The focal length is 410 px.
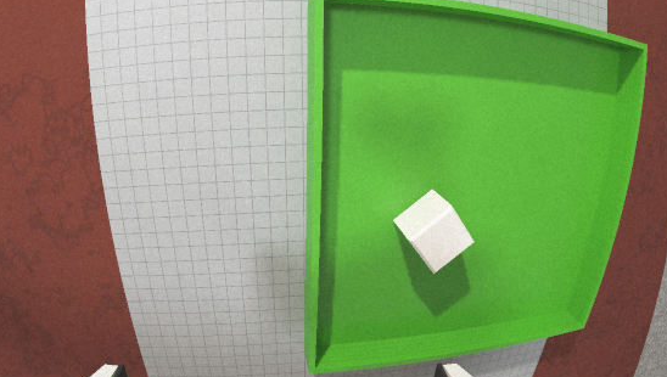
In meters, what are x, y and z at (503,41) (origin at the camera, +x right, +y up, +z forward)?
(0.084, 0.071, 0.183)

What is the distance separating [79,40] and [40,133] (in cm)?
4.8

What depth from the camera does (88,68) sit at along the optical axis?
0.155m

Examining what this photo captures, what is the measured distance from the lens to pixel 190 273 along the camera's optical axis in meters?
0.196

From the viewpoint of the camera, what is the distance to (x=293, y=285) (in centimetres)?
20.8

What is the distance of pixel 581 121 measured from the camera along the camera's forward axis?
0.205m

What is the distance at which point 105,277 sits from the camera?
188 mm

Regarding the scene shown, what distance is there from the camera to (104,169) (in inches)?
6.73

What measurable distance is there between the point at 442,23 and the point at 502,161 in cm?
7.6

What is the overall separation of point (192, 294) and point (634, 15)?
1.008 ft

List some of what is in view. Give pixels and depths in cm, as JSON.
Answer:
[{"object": "tray", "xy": [472, 142], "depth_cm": 19.7}, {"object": "cube", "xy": [433, 230], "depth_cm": 18.0}]

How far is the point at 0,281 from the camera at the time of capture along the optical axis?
17.7cm

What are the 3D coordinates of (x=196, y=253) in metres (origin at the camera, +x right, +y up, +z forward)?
(-0.067, -0.032, 0.193)

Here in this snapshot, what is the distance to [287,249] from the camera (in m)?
0.201

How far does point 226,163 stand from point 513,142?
0.143 m
